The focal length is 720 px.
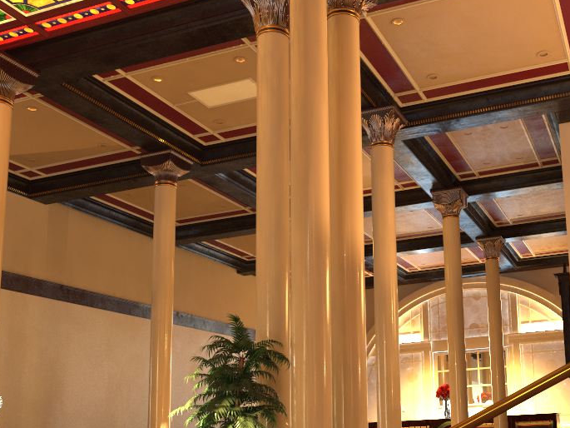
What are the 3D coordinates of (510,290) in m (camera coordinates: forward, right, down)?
(21.94, 7.09, 2.34)

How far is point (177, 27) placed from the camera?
9403 millimetres

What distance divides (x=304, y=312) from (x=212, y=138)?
746cm

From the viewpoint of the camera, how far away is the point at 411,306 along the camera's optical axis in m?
23.4

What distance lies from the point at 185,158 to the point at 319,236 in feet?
23.3

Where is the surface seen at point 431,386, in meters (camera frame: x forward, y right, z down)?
(22.40, 4.73, 5.51)

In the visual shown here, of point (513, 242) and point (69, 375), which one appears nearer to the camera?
point (69, 375)

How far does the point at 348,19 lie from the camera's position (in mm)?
7830

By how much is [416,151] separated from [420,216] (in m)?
4.75

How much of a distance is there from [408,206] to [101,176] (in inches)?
245

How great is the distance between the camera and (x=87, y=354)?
52.4ft

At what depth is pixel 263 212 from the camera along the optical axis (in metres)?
7.63

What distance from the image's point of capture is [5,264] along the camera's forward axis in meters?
14.6

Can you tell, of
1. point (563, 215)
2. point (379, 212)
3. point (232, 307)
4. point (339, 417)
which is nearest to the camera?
point (339, 417)

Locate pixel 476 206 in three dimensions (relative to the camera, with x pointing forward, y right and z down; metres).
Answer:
(16.51, 4.43, -0.21)

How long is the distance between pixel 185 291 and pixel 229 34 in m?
11.0

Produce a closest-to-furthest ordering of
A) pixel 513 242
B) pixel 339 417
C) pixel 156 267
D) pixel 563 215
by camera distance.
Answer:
pixel 339 417
pixel 156 267
pixel 563 215
pixel 513 242

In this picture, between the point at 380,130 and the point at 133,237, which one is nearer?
the point at 380,130

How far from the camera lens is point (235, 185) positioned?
14570 millimetres

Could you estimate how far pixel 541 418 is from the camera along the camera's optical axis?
1784 cm

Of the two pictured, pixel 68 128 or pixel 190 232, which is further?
pixel 190 232

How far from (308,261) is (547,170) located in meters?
9.52

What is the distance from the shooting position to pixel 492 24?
9.51 metres
